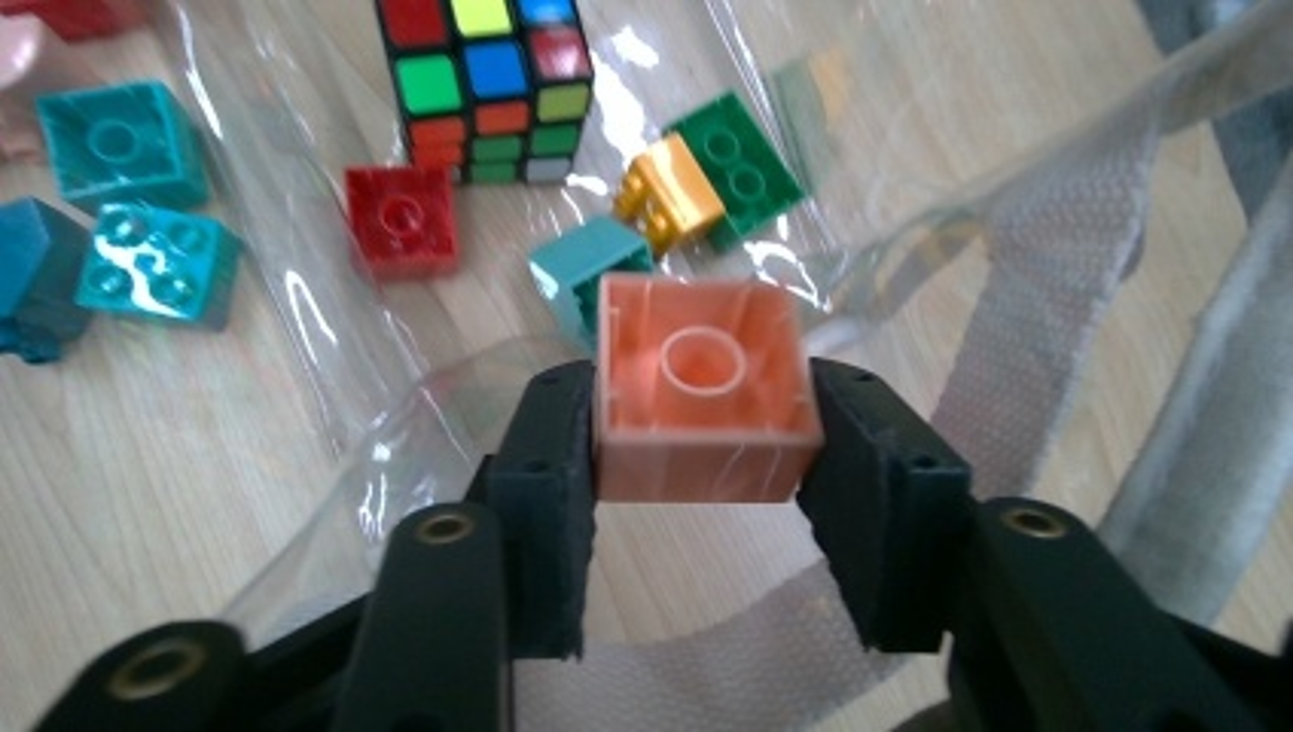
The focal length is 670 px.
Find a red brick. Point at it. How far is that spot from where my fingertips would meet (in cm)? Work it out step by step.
Where the fingertips would meet: at (698, 404), depth ~ 11.2 cm
Red brick: at (397, 215), depth ~ 20.9 cm
Ahead = object depth - fingertip depth = 20.9 - 11.2 = 9.7 cm
Right of the fingertips ~ -8.7 cm
Down from the fingertips ~ -5.4 cm
Total distance = sqrt(ahead**2 + right**2 + down**2) = sqrt(9.7**2 + (-8.7)**2 + (-5.4)**2) = 14.1 cm
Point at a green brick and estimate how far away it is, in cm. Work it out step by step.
Location: (739, 144)
Opposite edges: (693, 110), (762, 225)
Size in the image = sqrt((762 - 693)**2 + (225 - 110)**2) = 134 px
Physical size ~ 4.7 cm
Depth = focal length * physical size / size in the image = 670 * 4.7 / 134 = 23.5 cm
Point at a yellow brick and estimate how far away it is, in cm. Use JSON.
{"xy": [672, 190], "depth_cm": 21.8}
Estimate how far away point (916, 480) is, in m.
0.07
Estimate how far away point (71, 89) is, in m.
0.20
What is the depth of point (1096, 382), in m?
0.28
